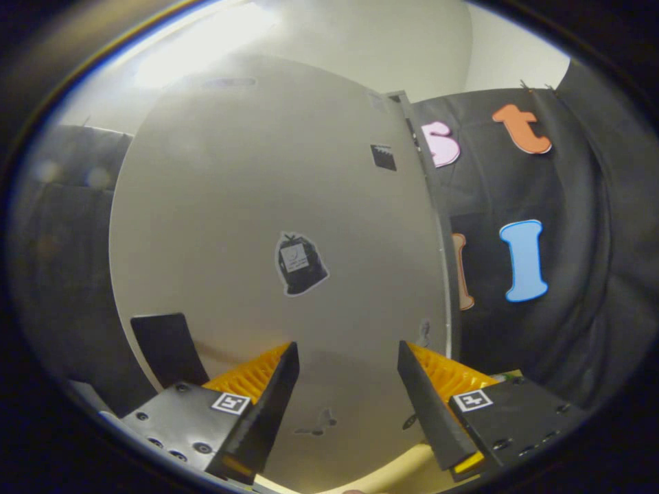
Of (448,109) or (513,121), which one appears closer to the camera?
(513,121)

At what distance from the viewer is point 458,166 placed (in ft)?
2.336

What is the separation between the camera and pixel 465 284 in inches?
28.60

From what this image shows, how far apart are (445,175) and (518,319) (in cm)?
70.4

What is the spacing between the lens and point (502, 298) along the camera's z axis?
62.7 cm

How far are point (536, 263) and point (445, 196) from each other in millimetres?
461

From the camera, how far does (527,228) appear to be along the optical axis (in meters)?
0.562

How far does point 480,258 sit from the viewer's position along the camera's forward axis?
2.249ft

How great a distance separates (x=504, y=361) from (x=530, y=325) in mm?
210

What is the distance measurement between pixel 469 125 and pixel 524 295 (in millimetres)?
797

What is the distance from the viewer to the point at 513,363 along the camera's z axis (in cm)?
55.8

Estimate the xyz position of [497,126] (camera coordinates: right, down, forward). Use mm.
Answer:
(645, -573, 580)

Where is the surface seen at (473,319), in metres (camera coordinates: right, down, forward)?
(0.552, 0.322, 0.702)

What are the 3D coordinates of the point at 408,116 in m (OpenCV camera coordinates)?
(0.145, -0.298, 0.354)

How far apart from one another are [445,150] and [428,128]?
0.151 meters

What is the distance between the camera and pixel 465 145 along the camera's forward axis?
68.2cm

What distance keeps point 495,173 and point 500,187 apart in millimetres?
64

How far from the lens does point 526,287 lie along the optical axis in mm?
566

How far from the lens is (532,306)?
544 millimetres
